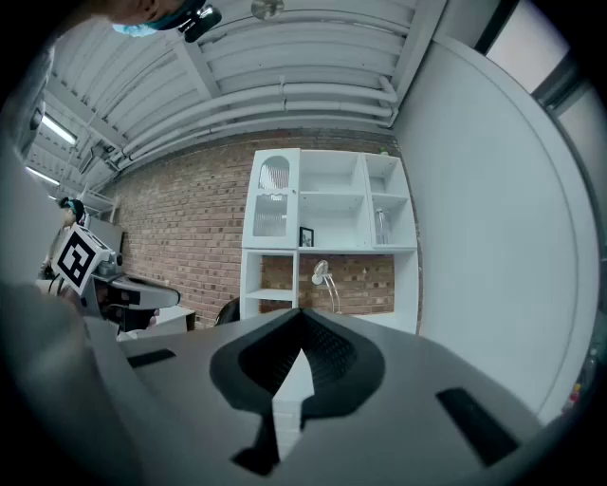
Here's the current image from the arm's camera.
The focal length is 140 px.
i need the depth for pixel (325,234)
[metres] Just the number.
0.982
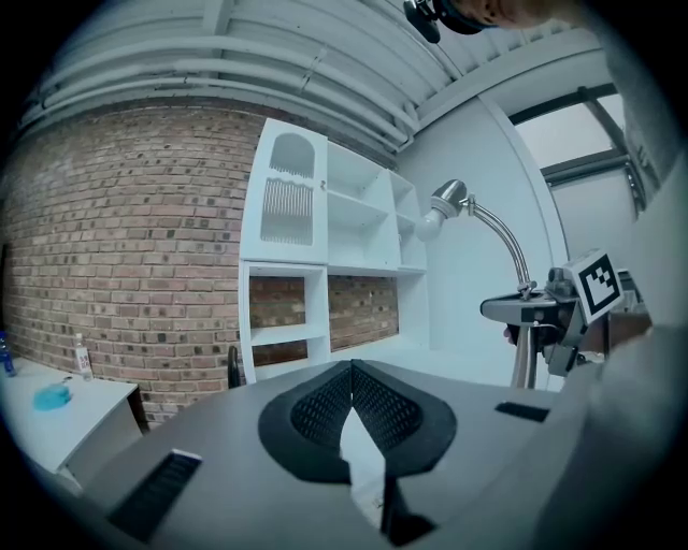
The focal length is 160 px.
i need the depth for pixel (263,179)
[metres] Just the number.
0.483
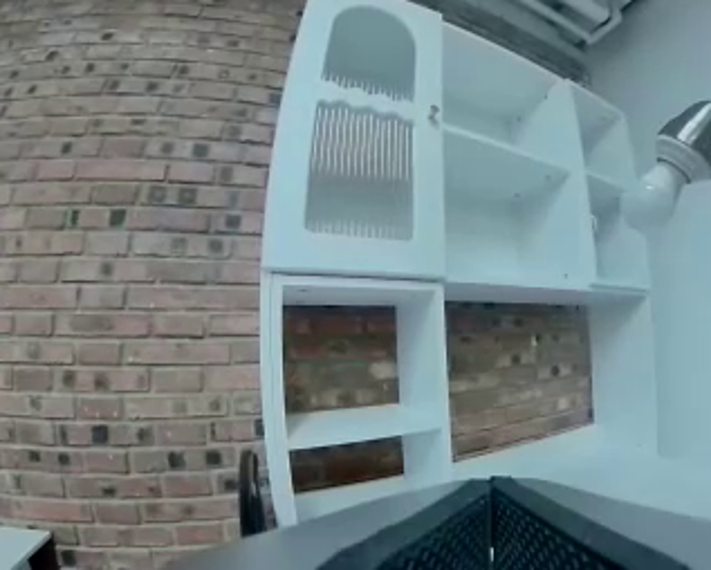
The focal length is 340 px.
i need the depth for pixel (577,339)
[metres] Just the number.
1.002
